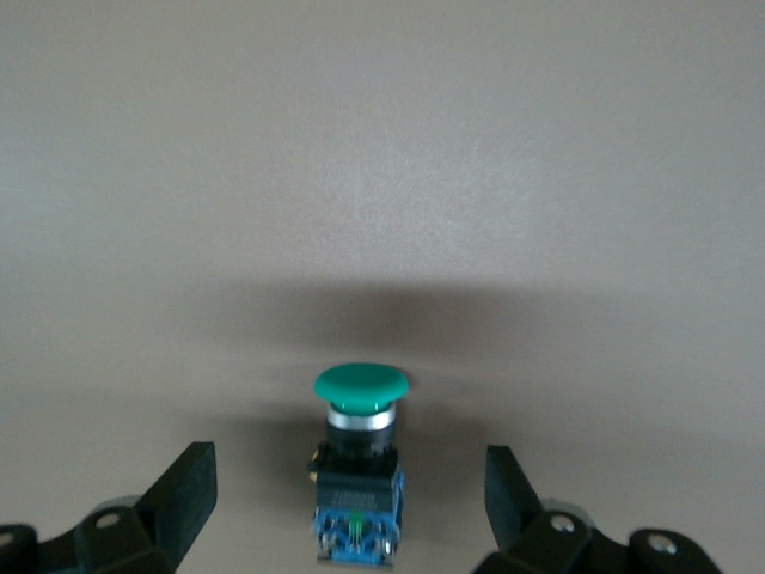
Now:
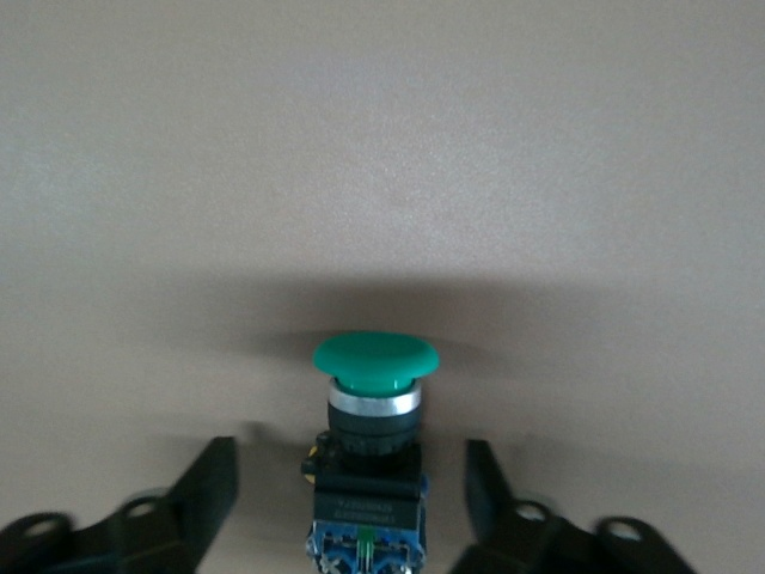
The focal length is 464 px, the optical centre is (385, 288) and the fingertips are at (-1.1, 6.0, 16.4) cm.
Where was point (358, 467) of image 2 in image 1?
[349, 467]
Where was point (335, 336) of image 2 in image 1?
[330, 367]
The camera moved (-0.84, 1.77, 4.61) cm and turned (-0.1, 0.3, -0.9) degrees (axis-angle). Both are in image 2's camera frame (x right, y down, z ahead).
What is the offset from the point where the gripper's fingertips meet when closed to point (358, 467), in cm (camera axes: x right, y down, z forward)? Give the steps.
Match in image 1: (349, 467)
Lens distortion: small
Corrected for the turn = (349, 467) rotated by (0.1, -0.3, 0.9) degrees = (344, 466)
Shift in x = 344 - 358 = -14 px
Pixels from centre = 344 - 385 = -41 px
Depth = (focal length * move right - pixels from centre * move ahead) / shift = (464 * (-0.84) - (-41) * 4.61) / (-14) = (-389.76 - (-189.01)) / (-14) = -200.75 / (-14) = 14.3 cm
Right of the camera = (x - centre x) * depth / focal length = (358 - 385) * 14.3 / 464 = -0.8 cm
Down from the camera = (y - centre y) * depth / focal length = (467 - 288) * 14.3 / 464 = 5.5 cm
Offset = (right, down, depth) - fingertips = (-0.8, 5.5, 14.3) - (-1.1, 6.0, 16.4) = (0.3, -0.5, -2.1) cm
Between the fingers? yes
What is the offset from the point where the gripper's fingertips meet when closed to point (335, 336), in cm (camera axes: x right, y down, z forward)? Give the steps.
Match in image 1: (330, 367)
Lens distortion: small
Corrected for the turn = (330, 367) rotated by (0.1, -0.3, 0.9) degrees = (326, 365)
Shift in y = 365 - 336 = 29 px
Pixels from centre = 365 - 288 = 77 px
Depth = (focal length * move down - pixels from centre * move ahead) / shift = (464 * 1.77 - 77 * 4.61) / 29 = (821.28 - 354.97) / 29 = 466.31 / 29 = 16.1 cm
Right of the camera = (x - centre x) * depth / focal length = (335 - 385) * 16.1 / 464 = -1.7 cm
Down from the camera = (y - centre y) * depth / focal length = (336 - 288) * 16.1 / 464 = 1.7 cm
Offset = (right, down, depth) - fingertips = (-1.7, 1.7, 16.1) - (-1.1, 6.0, 16.4) = (-0.6, -4.3, -0.3) cm
Between the fingers? no
